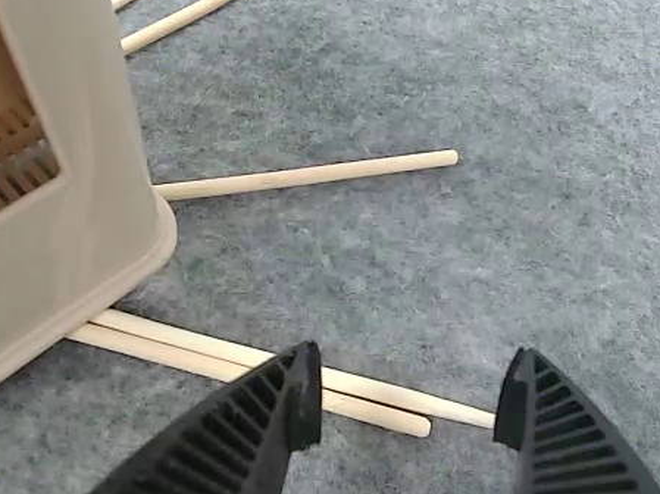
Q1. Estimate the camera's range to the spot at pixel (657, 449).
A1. ~18.3 centimeters

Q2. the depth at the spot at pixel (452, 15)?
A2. ~28.0 centimeters

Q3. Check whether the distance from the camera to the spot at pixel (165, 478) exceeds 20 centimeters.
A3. no

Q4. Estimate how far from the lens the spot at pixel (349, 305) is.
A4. ~20.2 centimeters

